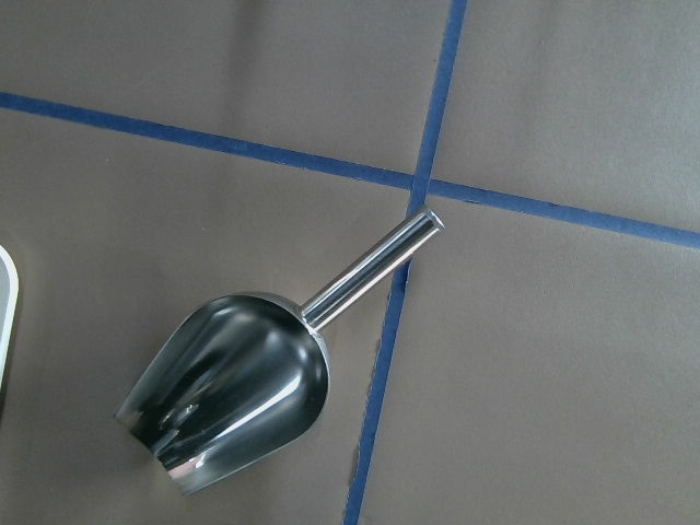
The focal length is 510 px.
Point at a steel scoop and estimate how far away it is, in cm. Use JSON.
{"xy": [234, 387], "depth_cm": 30.5}
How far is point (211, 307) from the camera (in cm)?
29.4
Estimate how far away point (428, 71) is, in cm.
32.9
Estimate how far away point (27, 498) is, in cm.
33.8
